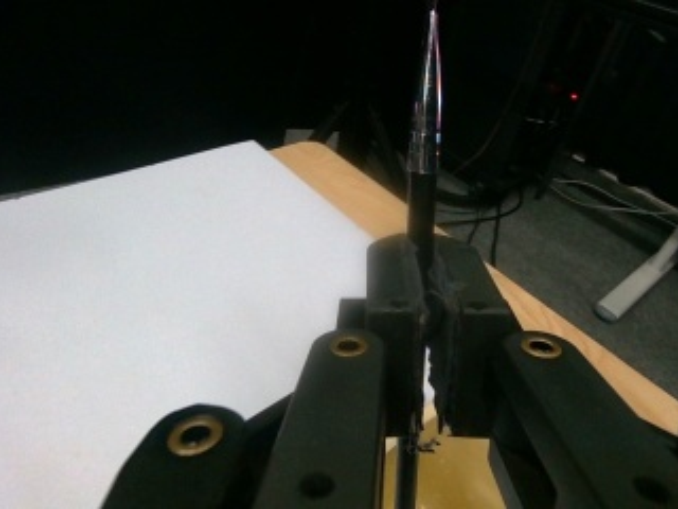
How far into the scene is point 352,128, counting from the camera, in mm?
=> ~1587 mm.
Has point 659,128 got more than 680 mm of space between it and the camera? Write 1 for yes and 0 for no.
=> 1
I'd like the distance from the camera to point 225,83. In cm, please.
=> ~119.6 cm.
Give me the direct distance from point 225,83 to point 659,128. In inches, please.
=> ~62.8 in.
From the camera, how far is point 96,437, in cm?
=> ~28.6 cm.
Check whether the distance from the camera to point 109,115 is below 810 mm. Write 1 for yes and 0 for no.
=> 0
